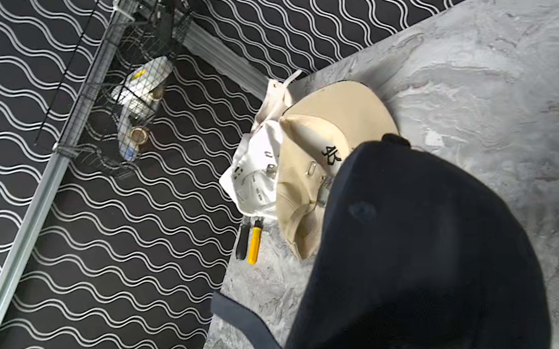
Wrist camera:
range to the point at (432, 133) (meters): 0.496
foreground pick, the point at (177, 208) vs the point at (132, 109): point at (132, 109)
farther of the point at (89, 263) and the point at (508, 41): point at (89, 263)
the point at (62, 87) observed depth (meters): 0.693
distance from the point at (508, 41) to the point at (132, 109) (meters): 0.602
